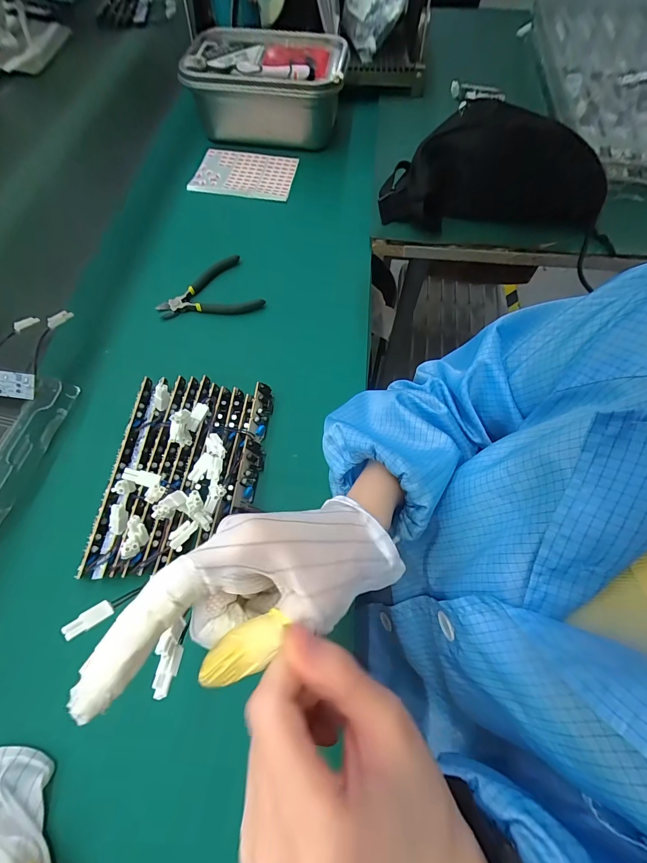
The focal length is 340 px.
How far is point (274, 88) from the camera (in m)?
0.49
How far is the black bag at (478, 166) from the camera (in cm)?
43.1
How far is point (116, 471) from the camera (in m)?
0.31
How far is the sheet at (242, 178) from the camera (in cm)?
54.1
